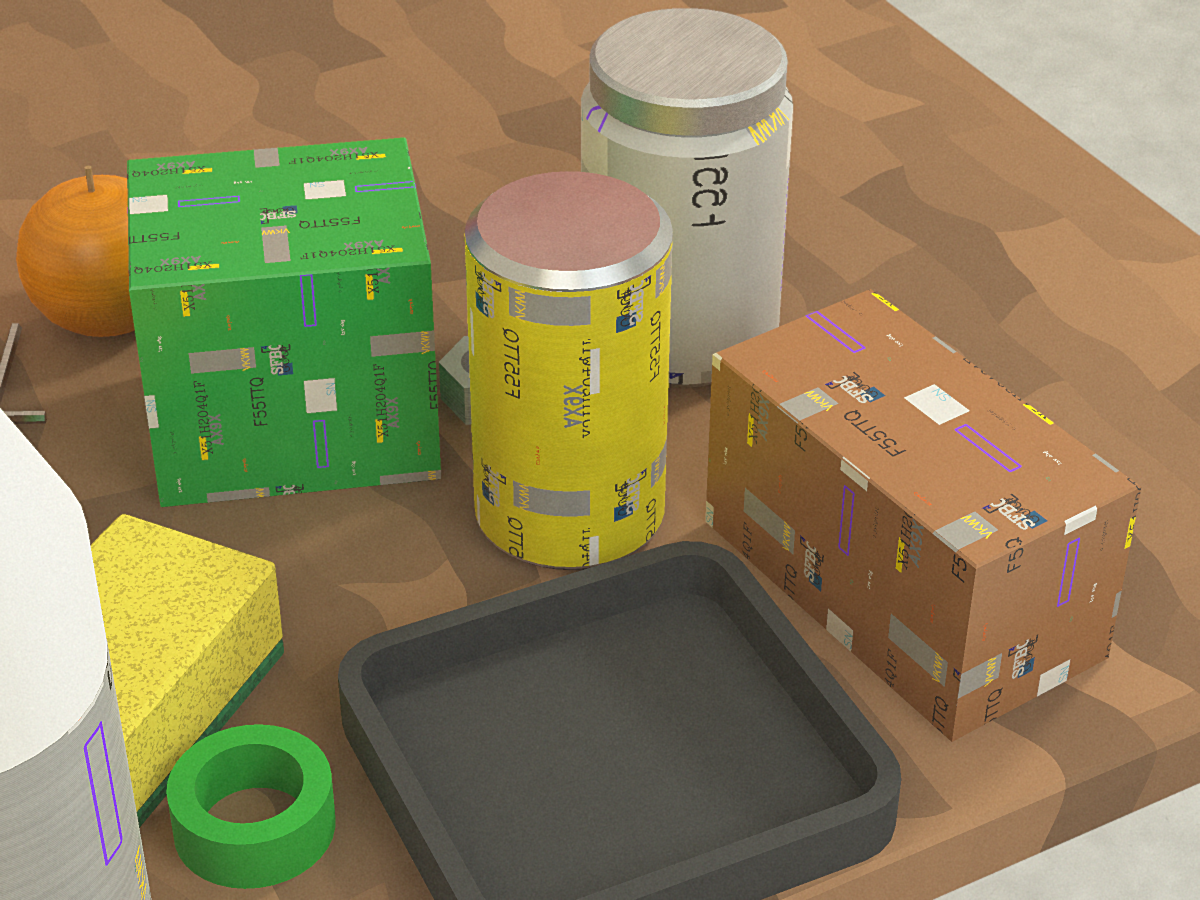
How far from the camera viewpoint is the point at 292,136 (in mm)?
1015

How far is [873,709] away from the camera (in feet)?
2.435

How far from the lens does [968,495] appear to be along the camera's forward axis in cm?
71.0

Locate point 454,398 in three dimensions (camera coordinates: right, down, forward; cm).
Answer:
(-5.3, -1.9, 85.7)

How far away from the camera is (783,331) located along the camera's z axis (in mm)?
777

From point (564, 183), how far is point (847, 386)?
0.369ft

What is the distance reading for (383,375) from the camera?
31.43 inches

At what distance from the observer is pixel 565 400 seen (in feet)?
2.440

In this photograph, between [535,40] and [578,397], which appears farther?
[535,40]

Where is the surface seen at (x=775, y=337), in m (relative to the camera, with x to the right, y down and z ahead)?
(0.058, -0.037, 0.774)

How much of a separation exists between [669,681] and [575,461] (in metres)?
0.077

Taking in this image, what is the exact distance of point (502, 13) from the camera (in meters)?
1.104

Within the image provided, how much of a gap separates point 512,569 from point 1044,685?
0.181 m

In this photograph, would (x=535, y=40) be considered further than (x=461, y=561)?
Yes

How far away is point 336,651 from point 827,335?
7.56 inches

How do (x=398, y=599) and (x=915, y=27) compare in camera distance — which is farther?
(x=915, y=27)

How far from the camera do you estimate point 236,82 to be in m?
1.052
